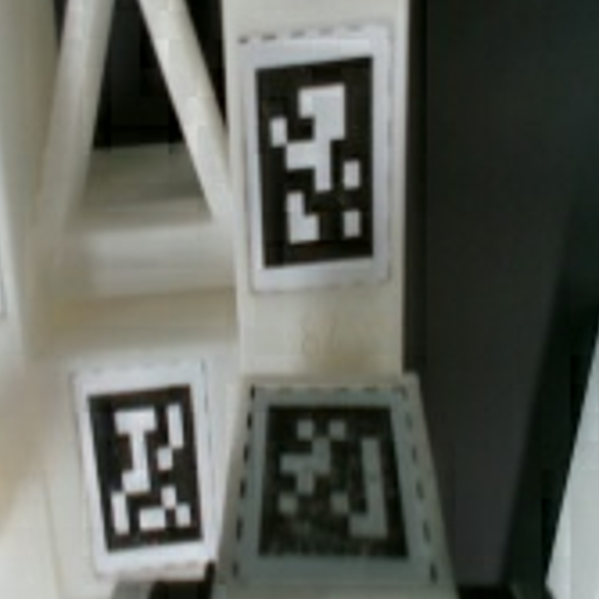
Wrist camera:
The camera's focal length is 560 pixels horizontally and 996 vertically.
How far back from the lens is the spot at (x=217, y=256)? Answer in a sentence.
Measured from the camera, the spot at (x=217, y=256) is 113 mm away.

How far back from the lens is the spot at (x=539, y=529)? Answer in a sentence.
Measured from the camera, the spot at (x=539, y=529) is 232 mm away.

How far back from the lens is the spot at (x=425, y=195)? Answer in a sentence.
Measured from the camera, the spot at (x=425, y=195) is 204 mm away.

How far back from the lens is the spot at (x=16, y=66)? Answer in a sentence.
Measured from the camera, the spot at (x=16, y=66) is 104 mm away.

How far back from the lens is the spot at (x=260, y=5)? Answer in a sentence.
Measured from the camera, the spot at (x=260, y=5) is 96 mm away.

